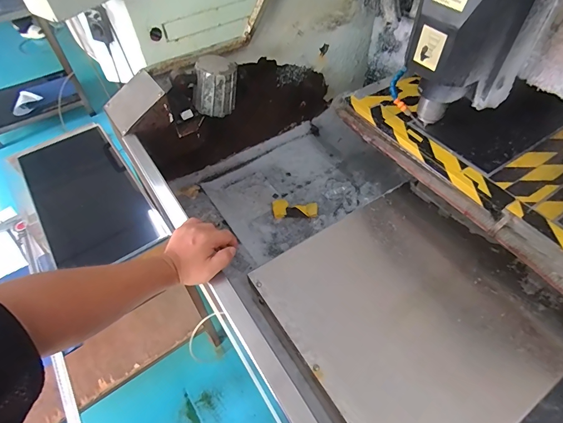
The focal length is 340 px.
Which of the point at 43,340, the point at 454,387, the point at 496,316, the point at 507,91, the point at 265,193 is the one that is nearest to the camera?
the point at 43,340

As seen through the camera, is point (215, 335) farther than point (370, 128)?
Yes

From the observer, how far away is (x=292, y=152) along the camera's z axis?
1.159m

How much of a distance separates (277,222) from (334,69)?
0.556 m

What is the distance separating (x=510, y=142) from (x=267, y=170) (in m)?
0.660

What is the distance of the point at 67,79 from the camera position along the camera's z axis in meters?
2.099

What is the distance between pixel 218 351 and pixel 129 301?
0.978 metres

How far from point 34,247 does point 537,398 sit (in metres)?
1.206

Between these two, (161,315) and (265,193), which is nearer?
(265,193)

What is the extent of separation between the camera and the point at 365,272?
2.412 ft

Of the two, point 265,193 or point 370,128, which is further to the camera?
point 265,193

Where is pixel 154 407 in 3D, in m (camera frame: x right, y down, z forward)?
(-0.448, 0.694, 1.219)

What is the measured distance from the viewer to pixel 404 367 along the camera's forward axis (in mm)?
611

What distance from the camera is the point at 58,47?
2232 mm

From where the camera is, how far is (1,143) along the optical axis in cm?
206.6

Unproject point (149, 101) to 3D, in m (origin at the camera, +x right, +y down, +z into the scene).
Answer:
(-0.282, -0.234, 0.735)

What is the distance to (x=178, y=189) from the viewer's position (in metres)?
1.041

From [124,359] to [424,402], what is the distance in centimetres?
94.1

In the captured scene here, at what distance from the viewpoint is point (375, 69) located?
1.121 m

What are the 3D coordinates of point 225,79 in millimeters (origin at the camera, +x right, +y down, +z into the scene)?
(-130, -306, 799)

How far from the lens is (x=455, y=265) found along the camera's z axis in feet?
2.380

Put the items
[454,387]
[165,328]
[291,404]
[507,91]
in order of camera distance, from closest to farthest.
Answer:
[454,387]
[507,91]
[291,404]
[165,328]

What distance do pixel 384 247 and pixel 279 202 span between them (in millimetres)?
374
